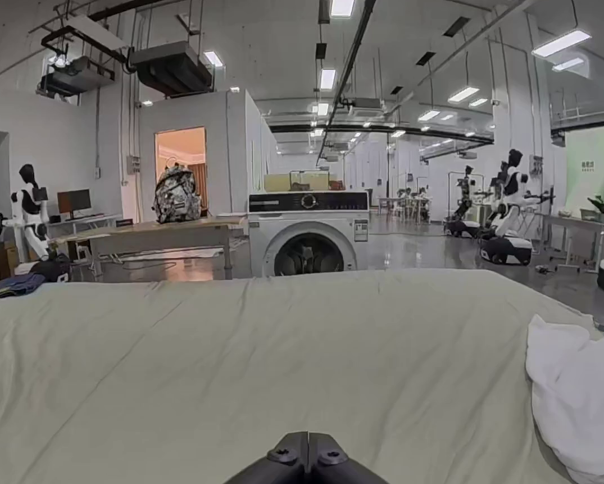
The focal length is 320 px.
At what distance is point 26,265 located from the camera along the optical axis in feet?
9.666

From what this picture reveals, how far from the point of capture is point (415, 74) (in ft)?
25.148

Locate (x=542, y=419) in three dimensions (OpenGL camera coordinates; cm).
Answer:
(28.5, -19.4, -26.3)

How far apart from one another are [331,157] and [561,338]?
757.8 cm

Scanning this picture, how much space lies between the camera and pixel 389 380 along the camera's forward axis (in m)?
0.413

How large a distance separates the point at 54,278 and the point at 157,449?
389.1 cm

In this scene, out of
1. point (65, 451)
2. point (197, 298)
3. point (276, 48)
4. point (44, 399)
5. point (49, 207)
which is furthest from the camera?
point (276, 48)

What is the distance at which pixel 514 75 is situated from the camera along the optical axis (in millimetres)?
5198

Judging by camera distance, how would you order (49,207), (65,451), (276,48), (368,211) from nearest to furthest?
(65,451)
(368,211)
(49,207)
(276,48)

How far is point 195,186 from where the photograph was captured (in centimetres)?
155.3

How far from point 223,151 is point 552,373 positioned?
6.605 m

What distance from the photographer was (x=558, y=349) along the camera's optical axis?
1.336 feet

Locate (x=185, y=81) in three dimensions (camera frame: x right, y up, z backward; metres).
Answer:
(-2.169, 3.087, -5.397)

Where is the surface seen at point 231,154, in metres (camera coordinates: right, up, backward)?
(-1.415, 1.805, -6.322)

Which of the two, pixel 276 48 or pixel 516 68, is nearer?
pixel 516 68

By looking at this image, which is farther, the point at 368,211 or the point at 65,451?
the point at 368,211

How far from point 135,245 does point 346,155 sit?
6.815m

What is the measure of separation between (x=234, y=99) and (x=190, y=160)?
159.8 centimetres

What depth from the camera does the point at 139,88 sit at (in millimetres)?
5936

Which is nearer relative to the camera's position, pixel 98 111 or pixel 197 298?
pixel 197 298

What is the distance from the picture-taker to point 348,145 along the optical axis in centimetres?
758.5

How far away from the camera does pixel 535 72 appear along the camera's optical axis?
5.081 meters

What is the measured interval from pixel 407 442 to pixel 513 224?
4722 mm
